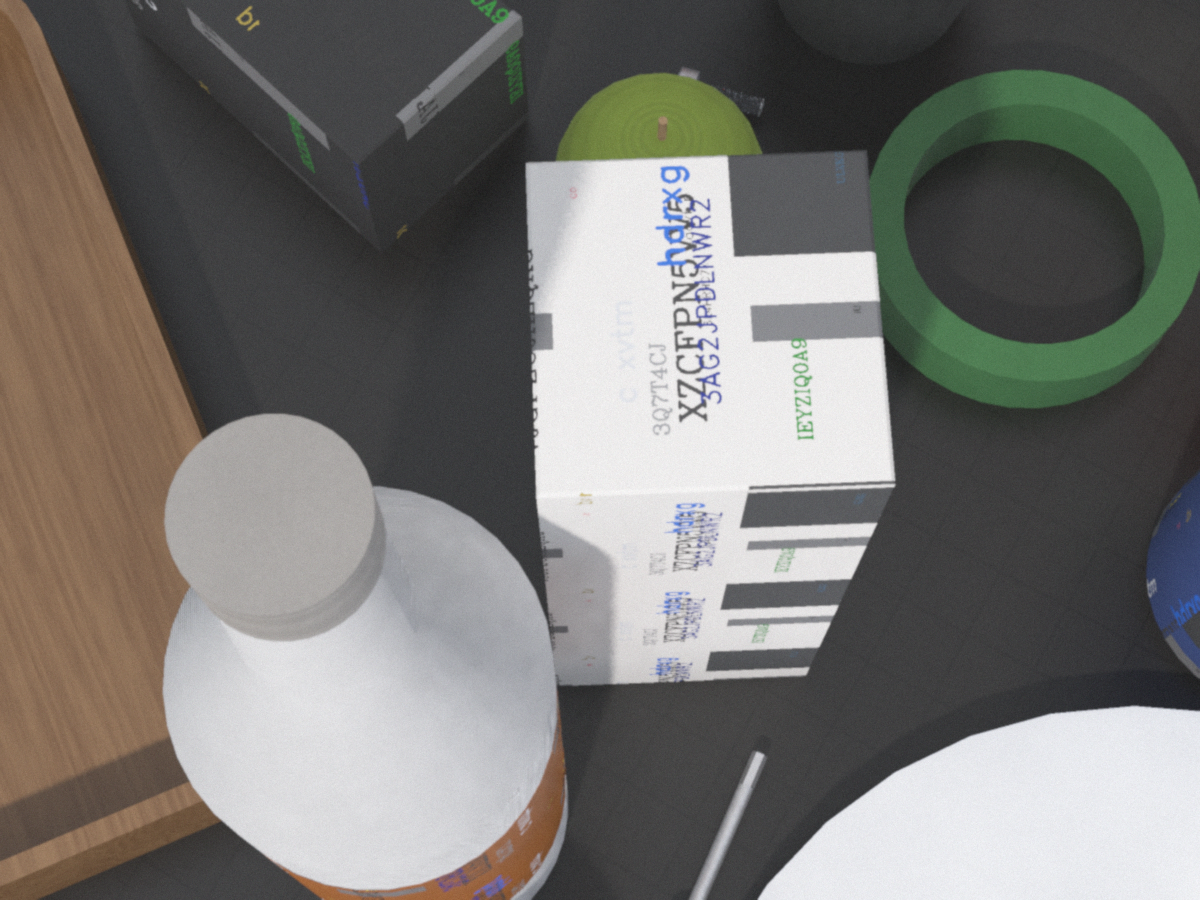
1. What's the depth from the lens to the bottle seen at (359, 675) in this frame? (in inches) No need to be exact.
about 14 inches
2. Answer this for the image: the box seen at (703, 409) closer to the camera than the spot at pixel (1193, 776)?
yep
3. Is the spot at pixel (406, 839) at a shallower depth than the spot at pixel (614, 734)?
yep
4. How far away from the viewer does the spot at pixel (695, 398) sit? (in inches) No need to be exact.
about 17 inches
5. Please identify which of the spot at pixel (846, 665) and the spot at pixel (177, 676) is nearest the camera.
the spot at pixel (177, 676)
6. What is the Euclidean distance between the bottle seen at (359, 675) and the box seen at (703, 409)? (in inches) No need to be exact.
about 4 inches
